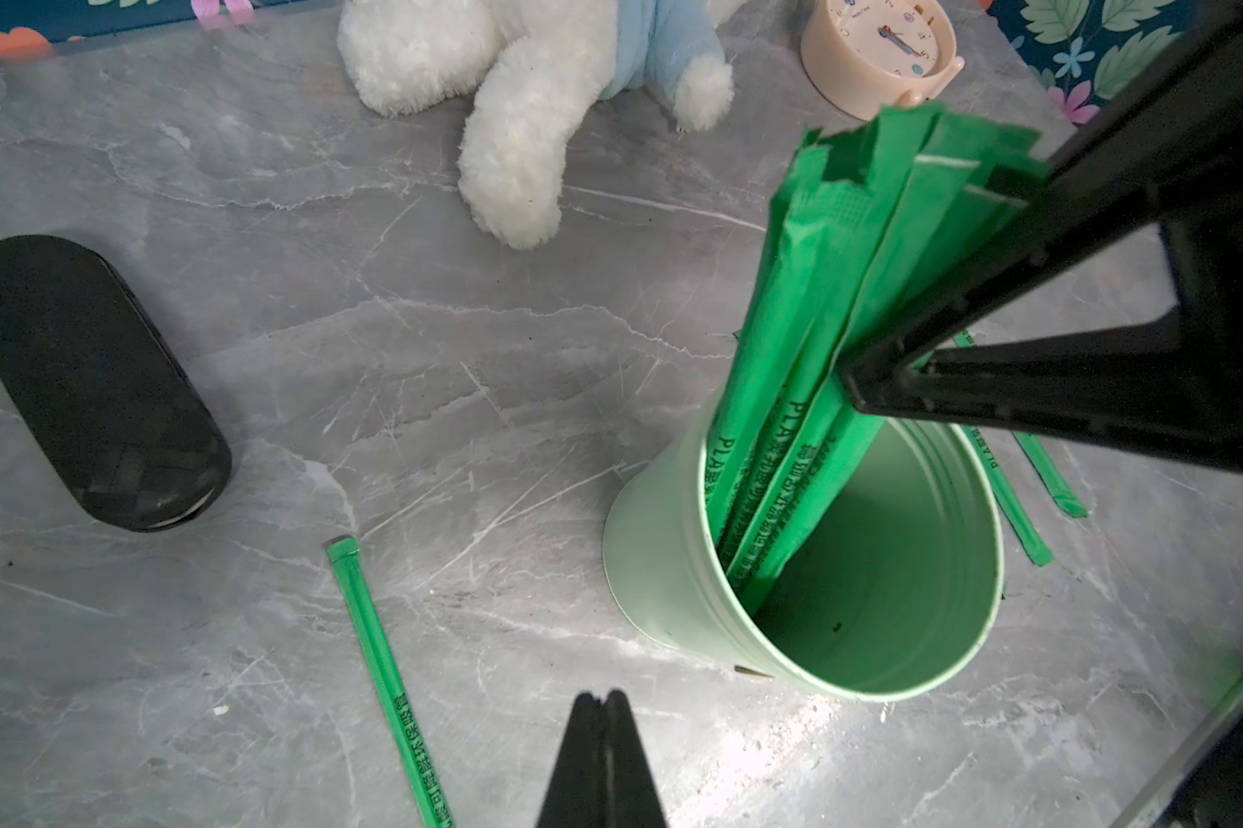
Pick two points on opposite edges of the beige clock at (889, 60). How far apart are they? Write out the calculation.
True size ≈ 13.4 cm
Endpoints: (802, 60), (963, 60)
Size in the image = 963 - 802 = 161 px
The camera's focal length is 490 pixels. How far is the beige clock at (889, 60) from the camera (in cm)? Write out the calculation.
Distance = focal length × true size / size in the image = 490 × 13.4 / 161 = 40.8 cm
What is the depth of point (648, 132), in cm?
38.5
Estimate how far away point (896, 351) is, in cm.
11.0
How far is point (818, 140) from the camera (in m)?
0.103
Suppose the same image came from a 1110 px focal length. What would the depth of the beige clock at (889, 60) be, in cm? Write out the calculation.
Distance = focal length × true size / size in the image = 1110 × 13.4 / 161 = 92.4 cm
